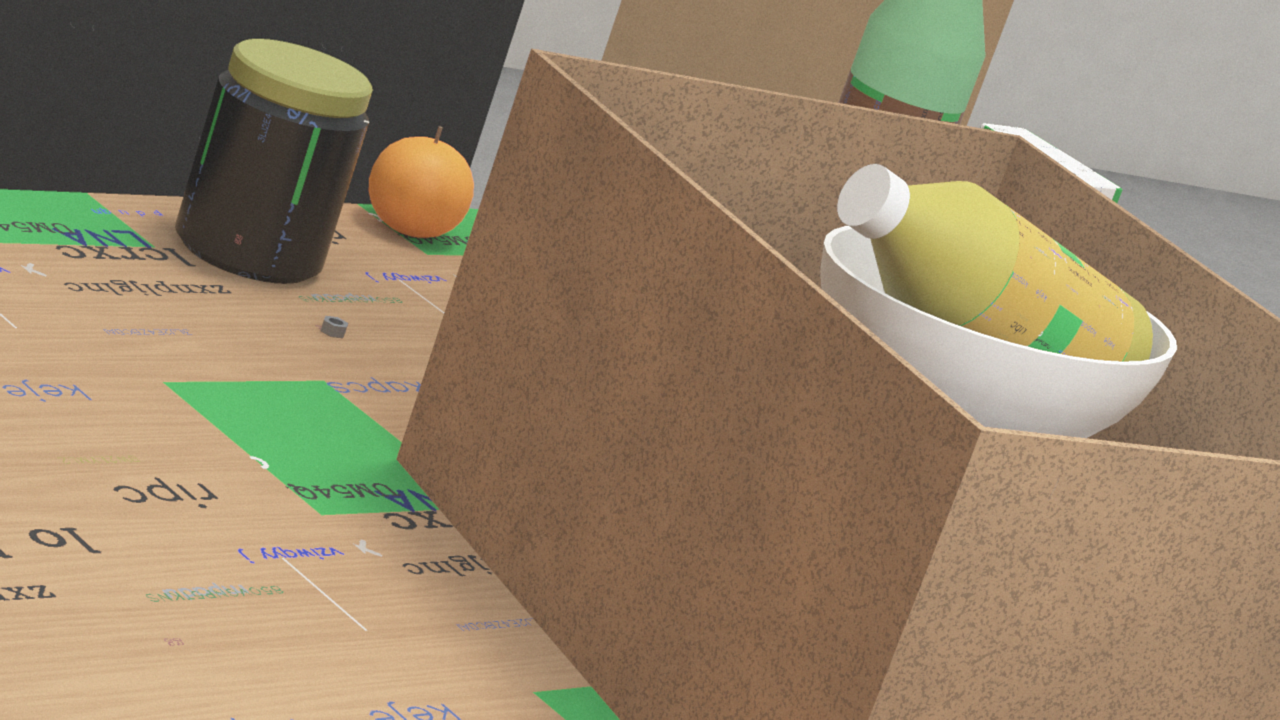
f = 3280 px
How far from the jar at pixel column 274, row 162 is the nut at pixel column 334, row 327?
(1) 0.3 ft (2) 0.6 ft
1
I want to know how far the nut at pixel column 334, row 327 is from the camera.
(1) 5.7 ft (2) 8.5 ft
1
Depth check: which is nearer the camera, the bottle at pixel column 990, row 269 or the jar at pixel column 274, row 162?
(1) the bottle (2) the jar
1
What depth would a depth sensor at the camera report for pixel column 926, row 552?
(1) 4.1 ft (2) 2.4 ft (3) 1.4 ft
1
